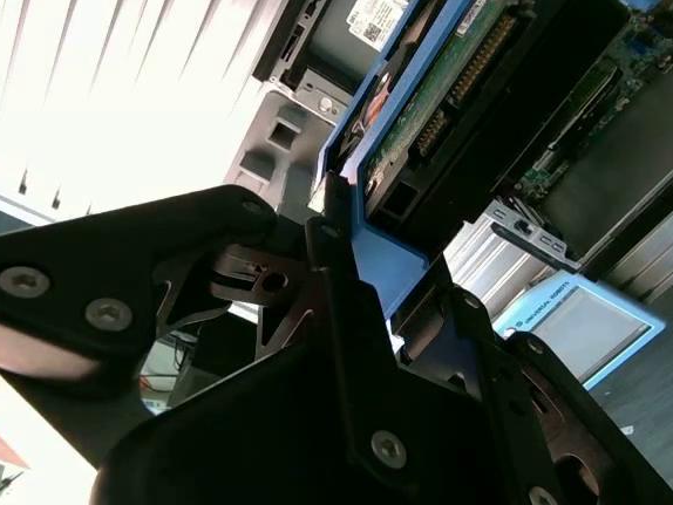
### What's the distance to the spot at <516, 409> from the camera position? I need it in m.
0.089 meters.

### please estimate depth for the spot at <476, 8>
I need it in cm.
12.5 centimeters.

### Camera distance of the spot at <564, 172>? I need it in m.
0.541 meters.

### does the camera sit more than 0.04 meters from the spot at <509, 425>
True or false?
True.

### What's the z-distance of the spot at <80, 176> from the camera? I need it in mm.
562 millimeters.

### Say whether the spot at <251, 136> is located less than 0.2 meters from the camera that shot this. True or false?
False.

